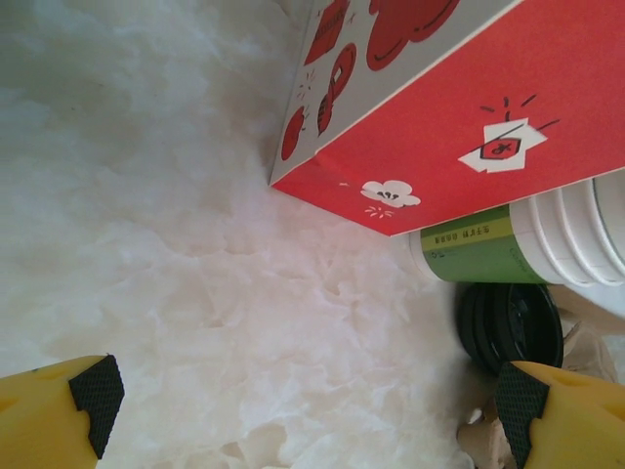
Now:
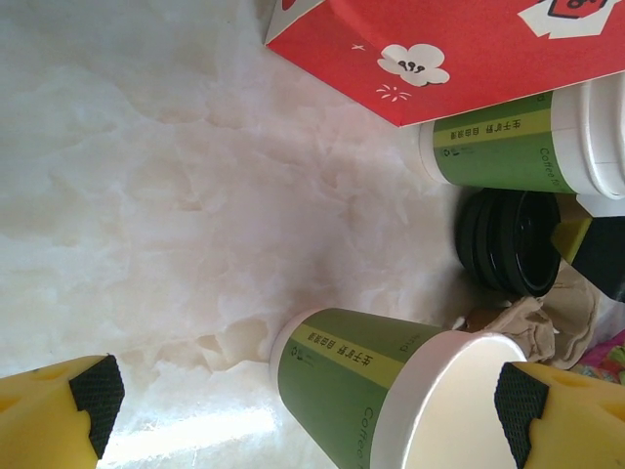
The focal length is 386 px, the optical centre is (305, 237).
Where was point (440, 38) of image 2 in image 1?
[405, 176]
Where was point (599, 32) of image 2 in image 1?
[522, 167]
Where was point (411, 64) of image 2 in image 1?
[387, 194]
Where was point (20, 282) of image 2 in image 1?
hidden
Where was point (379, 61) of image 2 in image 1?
[362, 192]
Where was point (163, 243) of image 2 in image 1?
[191, 358]
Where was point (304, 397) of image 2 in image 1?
out of view
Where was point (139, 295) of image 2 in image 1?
[170, 407]
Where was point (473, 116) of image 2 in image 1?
[449, 225]
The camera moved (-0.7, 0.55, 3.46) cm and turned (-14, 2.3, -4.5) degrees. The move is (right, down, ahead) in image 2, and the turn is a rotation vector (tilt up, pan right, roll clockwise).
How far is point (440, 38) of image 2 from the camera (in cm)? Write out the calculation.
In image 1: (405, 176)
Lens distortion: small
Without the rotation = (405, 176) rotated by (14, -2.3, 4.5) degrees = (403, 83)
Shift in y = 83 - 38 = 45 px
Pixels from centre = 83 - 237 = -154 px
Depth = (focal length * move down - pixels from centre * move ahead) / shift = (386 * 0.55 - (-154) * 3.46) / 45 = (212.3 - (-532.84)) / 45 = 745.14 / 45 = 16.6 cm
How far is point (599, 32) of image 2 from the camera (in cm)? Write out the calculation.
In image 1: (522, 167)
Lens distortion: small
Without the rotation = (522, 167) rotated by (14, -2.3, 4.5) degrees = (526, 84)
Shift in x = 526 - 599 = -73 px
Pixels from centre = 526 - 305 = 221 px
Depth = (focal length * move right - pixels from centre * move ahead) / shift = (386 * (-0.7) - 221 * 3.46) / (-73) = (-270.2 - 764.66) / (-73) = -1034.86 / (-73) = 14.2 cm
